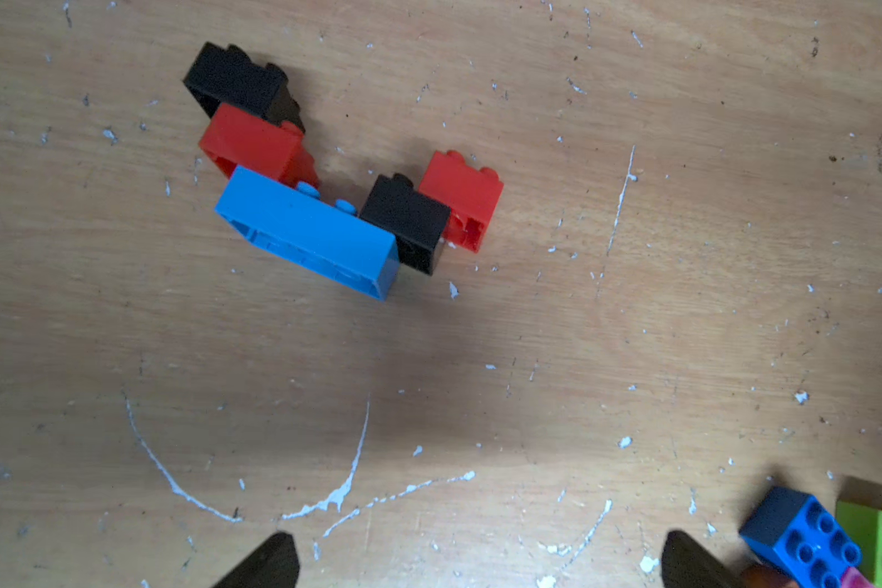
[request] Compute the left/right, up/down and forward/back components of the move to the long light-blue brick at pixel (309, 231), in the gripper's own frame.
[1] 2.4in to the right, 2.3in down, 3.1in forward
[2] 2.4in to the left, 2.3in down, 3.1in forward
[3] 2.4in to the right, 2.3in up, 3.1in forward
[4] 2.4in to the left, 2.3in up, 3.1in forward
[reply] [4]
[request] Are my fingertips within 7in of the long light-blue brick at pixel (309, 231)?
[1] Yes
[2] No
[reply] [1]
